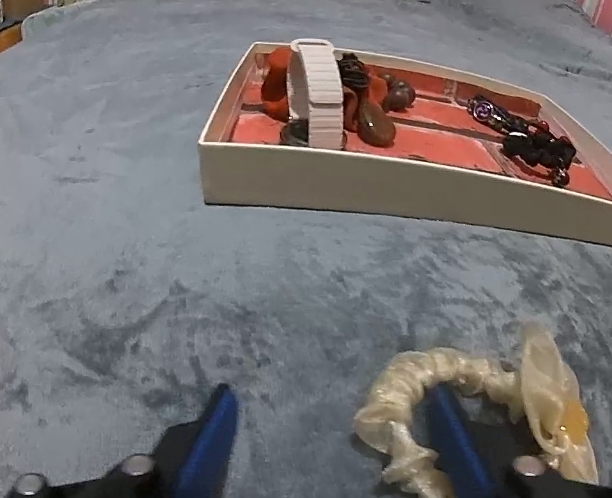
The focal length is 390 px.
Which is more close to camera, the point at (293, 103) or the point at (600, 425)?

point at (600, 425)

Which is nearer to the camera, would you say: the point at (457, 244) or the cream scrunchie at (431, 414)?

cream scrunchie at (431, 414)

depth of the point at (552, 57)
I need it in centimetres. Number only.

72.6

Estimate the camera's range to the point at (362, 360). I need it in centimetres. Number only.

13.6

Does the gap between the lens and the point at (50, 160) exceed 10 cm? Return a boolean.

true

What depth would a depth sensor at the camera report for the point at (230, 295) (centimetres)? Number only.

15.5

